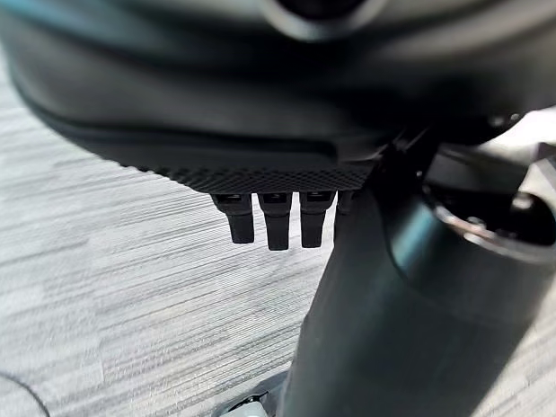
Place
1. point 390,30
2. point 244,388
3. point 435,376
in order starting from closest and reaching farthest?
point 390,30 < point 435,376 < point 244,388

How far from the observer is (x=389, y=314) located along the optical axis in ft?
0.211

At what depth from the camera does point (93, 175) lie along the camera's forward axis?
0.730 metres

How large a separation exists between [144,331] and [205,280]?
155mm

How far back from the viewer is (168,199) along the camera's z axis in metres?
0.718

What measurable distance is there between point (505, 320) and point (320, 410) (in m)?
0.069

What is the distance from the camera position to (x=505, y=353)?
0.061 meters

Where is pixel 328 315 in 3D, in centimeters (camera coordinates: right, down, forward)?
(1.6, 3.4, 8.4)

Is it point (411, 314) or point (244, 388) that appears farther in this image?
point (244, 388)

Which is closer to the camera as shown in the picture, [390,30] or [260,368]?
[390,30]

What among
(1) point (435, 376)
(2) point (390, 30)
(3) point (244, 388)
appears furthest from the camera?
(3) point (244, 388)

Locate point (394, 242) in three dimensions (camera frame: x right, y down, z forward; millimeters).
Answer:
(27, 8, 62)

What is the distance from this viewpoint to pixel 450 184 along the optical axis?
59 mm

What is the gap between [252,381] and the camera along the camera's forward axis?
0.554 meters

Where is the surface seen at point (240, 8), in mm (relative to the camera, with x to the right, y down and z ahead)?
(-5, -29, 41)

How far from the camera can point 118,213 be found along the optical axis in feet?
2.269

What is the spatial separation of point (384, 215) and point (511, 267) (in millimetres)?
26

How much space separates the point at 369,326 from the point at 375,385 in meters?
0.019

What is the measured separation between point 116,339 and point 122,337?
0.039 feet

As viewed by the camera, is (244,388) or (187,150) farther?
(244,388)

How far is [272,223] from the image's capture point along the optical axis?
15.4 centimetres

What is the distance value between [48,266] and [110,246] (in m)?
0.127

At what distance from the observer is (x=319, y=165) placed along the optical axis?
71mm
